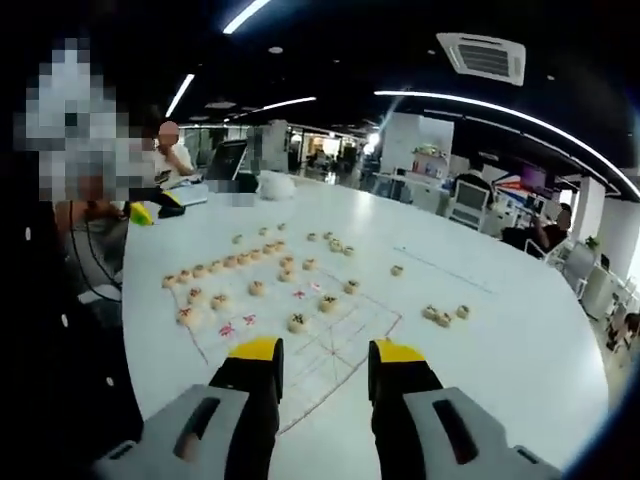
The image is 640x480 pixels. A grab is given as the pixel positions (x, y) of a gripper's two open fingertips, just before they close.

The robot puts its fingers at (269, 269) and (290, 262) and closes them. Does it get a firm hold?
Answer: No

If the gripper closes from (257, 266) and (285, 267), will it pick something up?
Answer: No

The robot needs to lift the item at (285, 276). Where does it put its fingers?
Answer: [[275, 280], [298, 273]]

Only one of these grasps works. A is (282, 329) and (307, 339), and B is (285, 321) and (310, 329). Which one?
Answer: B

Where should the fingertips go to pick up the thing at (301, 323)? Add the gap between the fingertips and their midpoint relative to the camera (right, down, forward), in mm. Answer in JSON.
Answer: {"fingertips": [[280, 323], [314, 325]], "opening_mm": 43, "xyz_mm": [-35, 105, 249]}

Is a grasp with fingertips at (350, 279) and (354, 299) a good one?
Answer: Yes

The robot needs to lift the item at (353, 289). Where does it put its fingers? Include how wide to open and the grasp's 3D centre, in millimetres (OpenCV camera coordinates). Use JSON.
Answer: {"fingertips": [[341, 283], [362, 294]], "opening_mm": 41, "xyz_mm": [43, 76, 335]}

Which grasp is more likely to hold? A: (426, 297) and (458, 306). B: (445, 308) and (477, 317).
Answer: B

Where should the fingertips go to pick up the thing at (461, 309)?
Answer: [[452, 306], [472, 318]]

